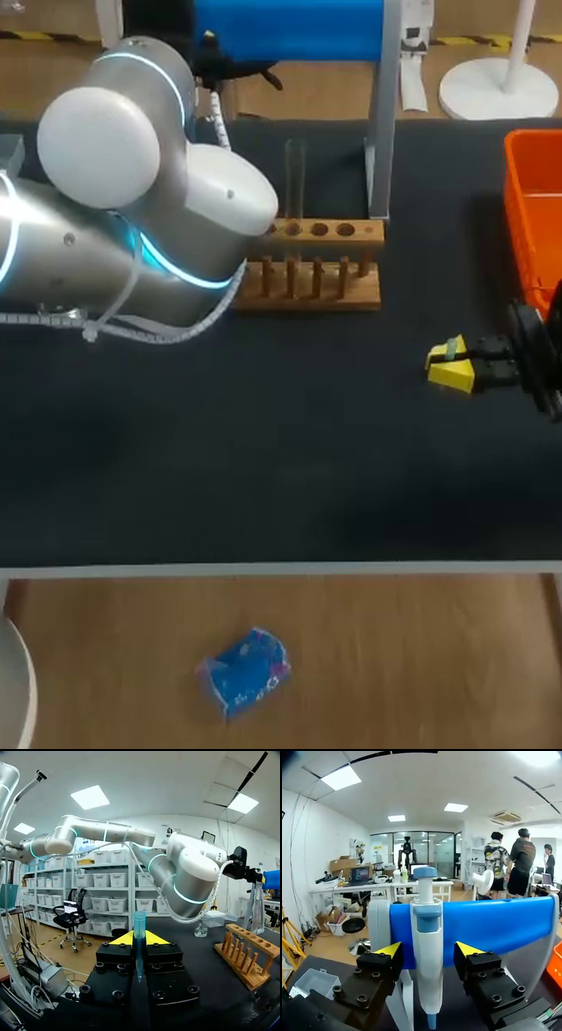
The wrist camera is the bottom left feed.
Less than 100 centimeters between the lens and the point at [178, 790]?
No.
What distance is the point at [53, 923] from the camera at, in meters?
2.260 meters.
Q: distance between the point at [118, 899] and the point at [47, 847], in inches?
62.3 inches.
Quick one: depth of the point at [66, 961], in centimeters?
122.2 centimeters.
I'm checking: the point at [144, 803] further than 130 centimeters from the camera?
Yes.
